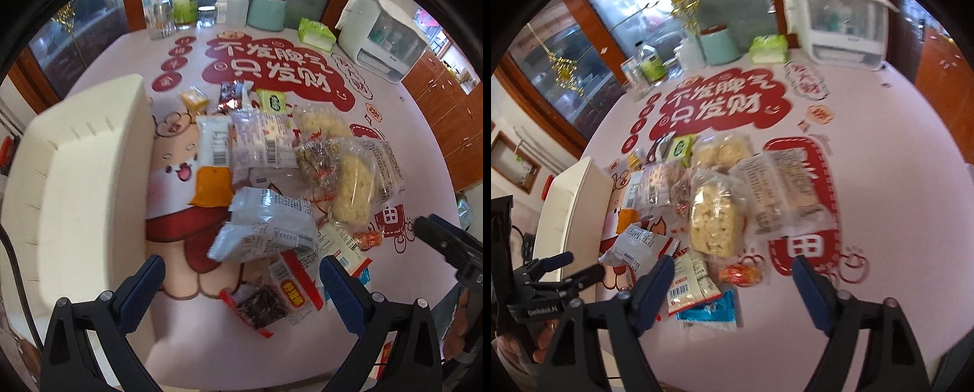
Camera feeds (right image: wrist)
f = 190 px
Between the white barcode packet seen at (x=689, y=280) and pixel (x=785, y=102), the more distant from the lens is pixel (x=785, y=102).
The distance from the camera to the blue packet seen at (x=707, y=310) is 18 cm.
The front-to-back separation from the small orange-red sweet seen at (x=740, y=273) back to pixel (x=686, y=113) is 18 cm.
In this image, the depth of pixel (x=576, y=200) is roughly 23 cm.
